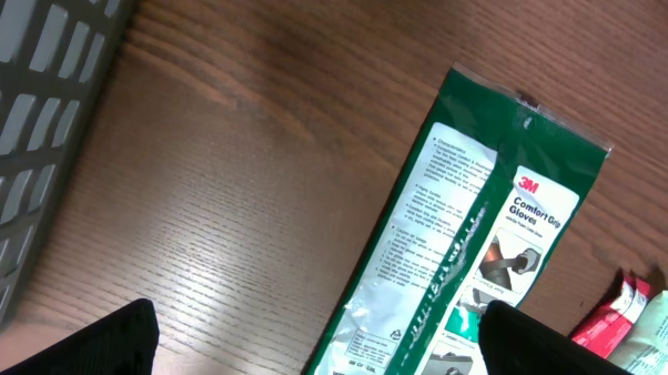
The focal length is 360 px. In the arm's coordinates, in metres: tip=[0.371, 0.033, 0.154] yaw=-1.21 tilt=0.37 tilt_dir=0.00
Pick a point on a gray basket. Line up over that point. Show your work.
Gray basket: pixel (38, 37)
Spot straight below the gripper: (282, 215)
Offset right in the image: about -0.098 m
Offset up in the image: about 0.086 m
Image right, in the arm's axes = (cos(yaw), sin(yaw)) = (cos(-1.21), sin(-1.21)) = (0.353, -0.936)
Image up, in the arm's axes = (-sin(yaw), cos(yaw)) = (0.936, 0.353)
Move = offset right * image right + offset up * image up = -0.098 * (0.353, -0.936) + 0.086 * (0.936, 0.353) = (0.046, 0.122) m
New position = tip + move = (0.371, 0.033) + (0.046, 0.122) = (0.417, 0.155) m
Length of the move = sqrt(0.046^2 + 0.122^2) = 0.130 m
Lined up already (within 0.02 m)? 0.130 >= 0.02, so no
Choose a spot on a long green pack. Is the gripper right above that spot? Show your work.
Long green pack: pixel (498, 174)
Spot straight below the gripper: (282, 215)
Offset right in the image: about 0.151 m
Offset up in the image: about 0.031 m
Image right, in the arm's axes = (cos(yaw), sin(yaw)) = (cos(-1.21), sin(-1.21)) = (0.353, -0.936)
Image up, in the arm's axes = (-sin(yaw), cos(yaw)) = (0.936, 0.353)
Move = offset right * image right + offset up * image up = 0.151 * (0.353, -0.936) + 0.031 * (0.936, 0.353) = (0.082, -0.130) m
New position = tip + move = (0.371, 0.033) + (0.082, -0.130) = (0.453, -0.097) m
Length of the move = sqrt(0.082^2 + (-0.130)^2) = 0.154 m
Lined up (within 0.02 m)? 0.154 >= 0.02, so no
